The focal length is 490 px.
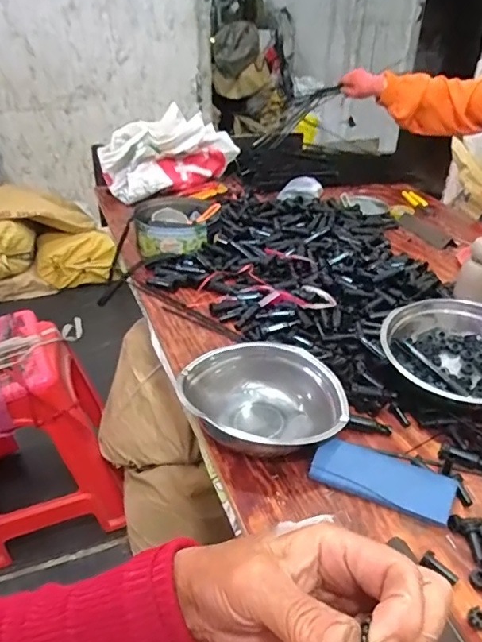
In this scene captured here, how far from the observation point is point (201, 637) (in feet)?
0.848

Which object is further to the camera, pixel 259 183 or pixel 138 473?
pixel 259 183

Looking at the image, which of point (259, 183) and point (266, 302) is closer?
point (266, 302)

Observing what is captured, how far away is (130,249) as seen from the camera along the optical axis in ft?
3.687

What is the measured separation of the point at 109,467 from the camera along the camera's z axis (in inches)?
47.89

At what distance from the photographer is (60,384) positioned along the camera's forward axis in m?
1.161

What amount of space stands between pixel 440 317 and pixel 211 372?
1.168 ft

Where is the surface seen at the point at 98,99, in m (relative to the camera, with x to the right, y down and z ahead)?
(-0.718, -1.116, 2.668)

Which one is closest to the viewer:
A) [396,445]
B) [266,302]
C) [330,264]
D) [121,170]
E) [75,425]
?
[396,445]

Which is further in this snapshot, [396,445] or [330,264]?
[330,264]

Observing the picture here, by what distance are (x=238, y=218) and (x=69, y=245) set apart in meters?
1.498

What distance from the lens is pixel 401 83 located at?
148.3 cm

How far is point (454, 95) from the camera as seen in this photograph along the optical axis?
1470 millimetres

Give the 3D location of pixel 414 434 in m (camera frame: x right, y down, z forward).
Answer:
(0.234, 0.153, 0.645)

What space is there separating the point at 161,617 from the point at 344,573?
11.2cm

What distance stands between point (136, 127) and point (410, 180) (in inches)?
38.61

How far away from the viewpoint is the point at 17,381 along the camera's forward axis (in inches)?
43.89

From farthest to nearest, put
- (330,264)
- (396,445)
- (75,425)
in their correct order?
1. (75,425)
2. (330,264)
3. (396,445)

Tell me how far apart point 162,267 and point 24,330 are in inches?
18.50

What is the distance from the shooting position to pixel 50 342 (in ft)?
4.020

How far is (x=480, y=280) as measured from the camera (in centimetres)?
84.6

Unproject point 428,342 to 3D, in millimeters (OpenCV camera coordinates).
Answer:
(295, 34, 762)

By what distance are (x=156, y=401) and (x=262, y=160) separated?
2.774 feet
